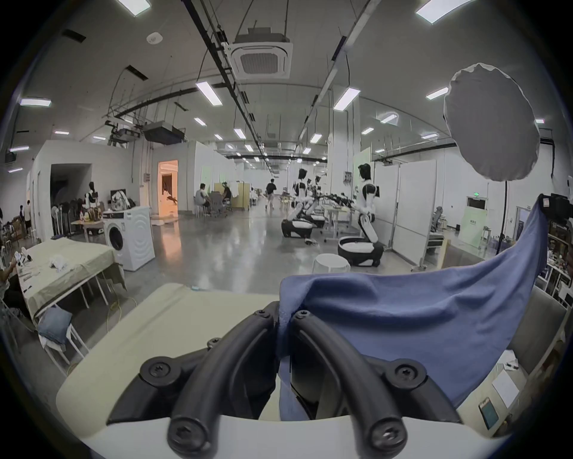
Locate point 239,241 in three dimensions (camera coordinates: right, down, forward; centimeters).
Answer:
(-101.1, 24.8, 353.6)

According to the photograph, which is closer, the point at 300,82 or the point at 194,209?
the point at 300,82

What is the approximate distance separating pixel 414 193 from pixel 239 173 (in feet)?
22.610

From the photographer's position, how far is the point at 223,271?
2.224m

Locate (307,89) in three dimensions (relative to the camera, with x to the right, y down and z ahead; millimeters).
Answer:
(819, -5465, 5079)

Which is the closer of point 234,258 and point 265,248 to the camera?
point 234,258

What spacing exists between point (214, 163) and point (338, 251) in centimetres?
697.0

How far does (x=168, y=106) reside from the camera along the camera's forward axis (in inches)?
190.25

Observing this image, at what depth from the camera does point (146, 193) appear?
5531 millimetres

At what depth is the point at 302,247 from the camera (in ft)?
11.108

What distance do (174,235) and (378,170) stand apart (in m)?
5.310

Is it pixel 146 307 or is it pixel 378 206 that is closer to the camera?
pixel 146 307

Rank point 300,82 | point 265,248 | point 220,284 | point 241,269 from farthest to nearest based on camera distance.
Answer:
1. point 300,82
2. point 265,248
3. point 241,269
4. point 220,284

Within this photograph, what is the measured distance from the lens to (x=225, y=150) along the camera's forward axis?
23.590ft

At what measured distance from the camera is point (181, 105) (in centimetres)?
534.3

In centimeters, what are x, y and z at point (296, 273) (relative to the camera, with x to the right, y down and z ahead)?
(13.9, 59.6, 229.0)

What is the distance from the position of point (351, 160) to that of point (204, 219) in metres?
5.703

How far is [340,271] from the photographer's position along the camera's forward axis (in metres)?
1.442

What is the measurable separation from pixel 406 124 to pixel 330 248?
25.378ft

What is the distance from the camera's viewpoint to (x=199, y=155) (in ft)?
20.158

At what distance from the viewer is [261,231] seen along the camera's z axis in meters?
4.485

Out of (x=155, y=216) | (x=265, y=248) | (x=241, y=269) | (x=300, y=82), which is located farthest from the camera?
(x=155, y=216)

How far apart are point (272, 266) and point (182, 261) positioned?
148.2 cm
